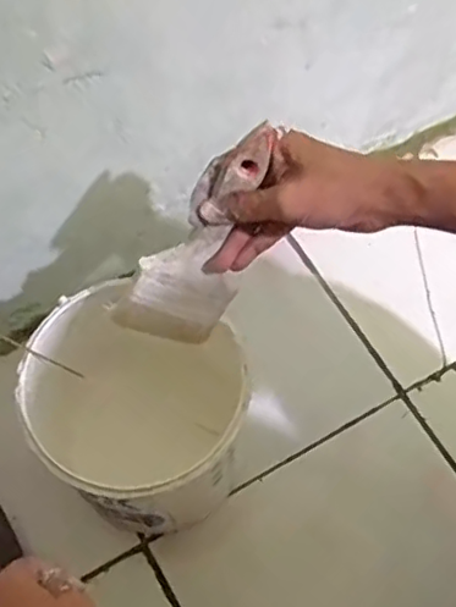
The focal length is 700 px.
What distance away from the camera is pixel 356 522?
686mm

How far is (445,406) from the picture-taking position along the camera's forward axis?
72.6 centimetres

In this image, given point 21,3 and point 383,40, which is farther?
point 383,40

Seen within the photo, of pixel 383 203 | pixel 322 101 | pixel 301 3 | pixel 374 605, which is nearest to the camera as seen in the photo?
pixel 383 203

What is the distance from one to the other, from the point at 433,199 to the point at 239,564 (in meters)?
0.411

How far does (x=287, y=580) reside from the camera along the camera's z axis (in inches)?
26.13

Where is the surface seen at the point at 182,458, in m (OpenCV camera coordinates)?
(-0.045, 0.155, 0.686)

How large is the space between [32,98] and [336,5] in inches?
10.57

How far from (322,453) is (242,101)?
1.135 feet

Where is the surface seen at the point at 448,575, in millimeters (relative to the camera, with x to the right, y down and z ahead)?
(212, 263, 660)

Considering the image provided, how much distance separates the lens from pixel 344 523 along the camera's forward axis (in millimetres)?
686

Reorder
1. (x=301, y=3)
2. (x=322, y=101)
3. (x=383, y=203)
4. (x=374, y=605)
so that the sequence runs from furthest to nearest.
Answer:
(x=322, y=101)
(x=374, y=605)
(x=301, y=3)
(x=383, y=203)

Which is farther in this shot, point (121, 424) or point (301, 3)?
point (121, 424)

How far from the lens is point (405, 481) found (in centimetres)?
68.9

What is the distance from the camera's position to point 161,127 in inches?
24.73

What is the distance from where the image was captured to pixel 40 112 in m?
0.541

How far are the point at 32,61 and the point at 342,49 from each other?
30.5cm

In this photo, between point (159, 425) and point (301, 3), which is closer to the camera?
point (301, 3)

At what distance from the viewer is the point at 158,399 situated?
0.686 meters

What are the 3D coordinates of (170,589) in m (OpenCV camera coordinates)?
(-0.054, 0.271, 0.641)

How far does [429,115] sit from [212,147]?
12.76 inches

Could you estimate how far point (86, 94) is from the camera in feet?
1.801

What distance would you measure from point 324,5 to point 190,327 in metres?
0.290
